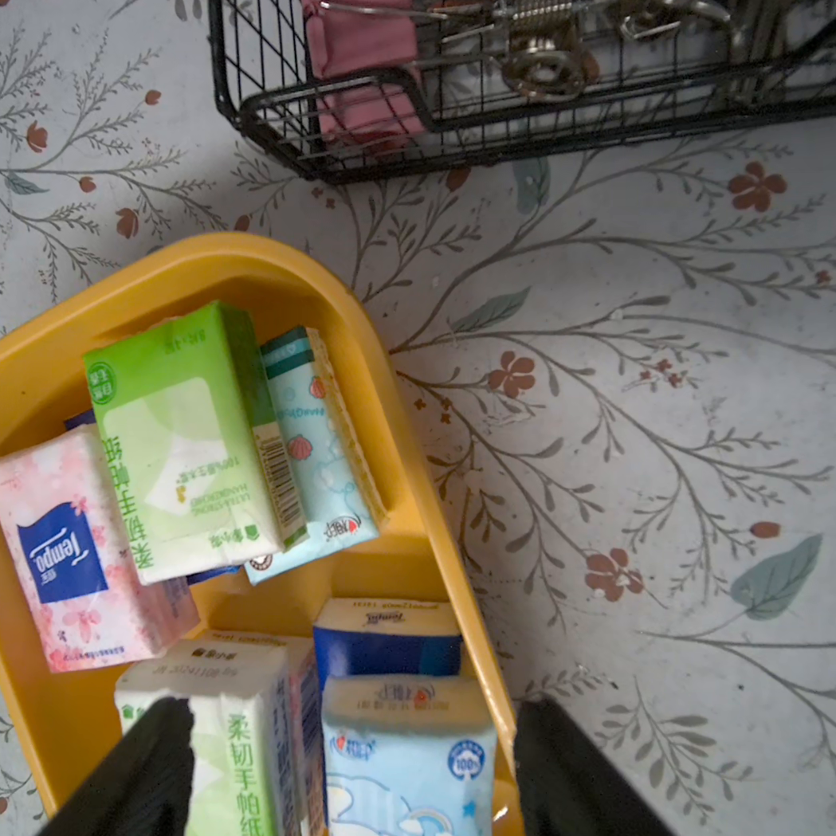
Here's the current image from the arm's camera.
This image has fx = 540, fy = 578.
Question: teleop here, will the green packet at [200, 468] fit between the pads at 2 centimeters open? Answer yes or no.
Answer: no

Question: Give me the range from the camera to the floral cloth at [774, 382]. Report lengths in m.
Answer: 0.178 meters

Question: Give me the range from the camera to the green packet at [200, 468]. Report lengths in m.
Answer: 0.165 meters

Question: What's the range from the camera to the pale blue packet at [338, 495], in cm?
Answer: 18.9 centimeters

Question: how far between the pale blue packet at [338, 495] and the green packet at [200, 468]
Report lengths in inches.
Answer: 1.9 inches

